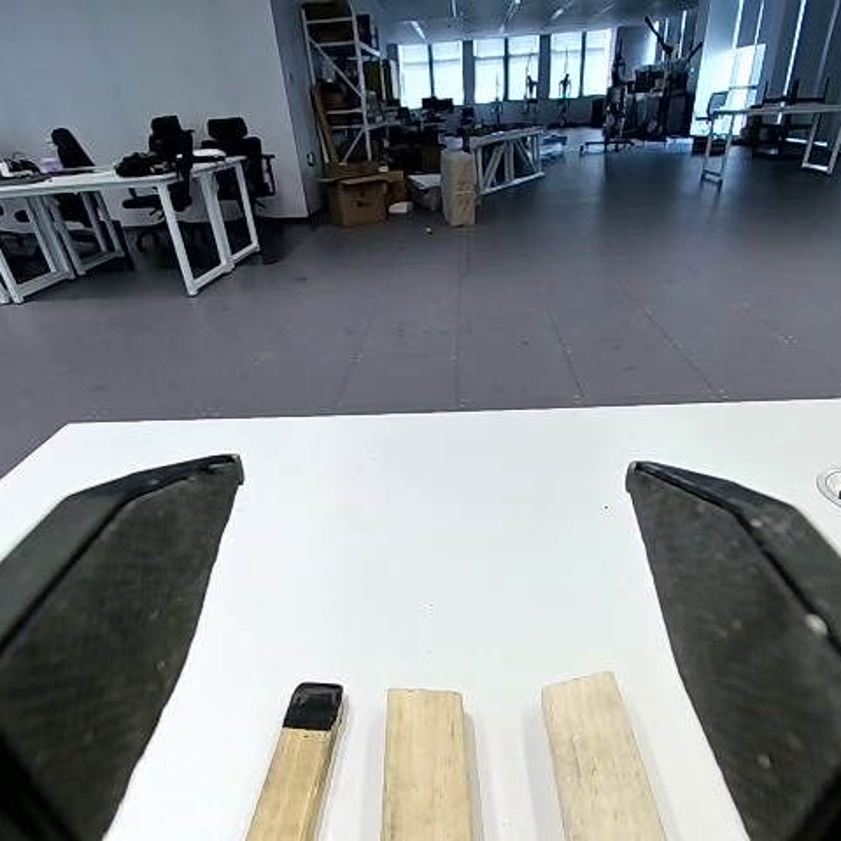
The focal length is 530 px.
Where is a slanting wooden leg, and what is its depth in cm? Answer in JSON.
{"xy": [608, 805], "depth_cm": 20.8}
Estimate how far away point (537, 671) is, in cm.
28.1
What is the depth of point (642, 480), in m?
0.09
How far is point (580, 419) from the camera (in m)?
0.49
